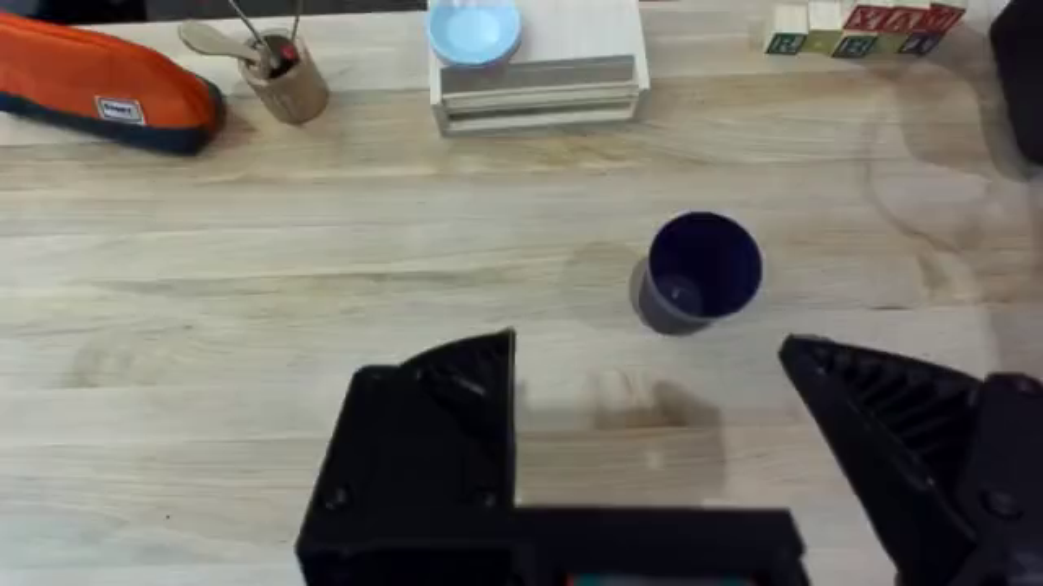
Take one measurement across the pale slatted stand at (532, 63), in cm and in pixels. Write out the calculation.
Real span ≈ 18.2 cm
Edge pixels: (430, 72), (644, 54)
Span in the image = √((644 − 430)² + (72 − 54)²) = 215 px
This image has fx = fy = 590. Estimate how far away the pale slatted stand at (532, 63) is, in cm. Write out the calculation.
Depth = focal length × real span / span in the image = 590 × 18.2 / 215 = 49.9 cm
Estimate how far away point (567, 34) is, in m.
0.509
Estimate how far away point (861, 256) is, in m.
0.504
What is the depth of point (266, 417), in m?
0.482
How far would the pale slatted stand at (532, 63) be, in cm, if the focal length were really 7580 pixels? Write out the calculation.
Depth = focal length × real span / span in the image = 7580 × 18.2 / 215 = 641.7 cm
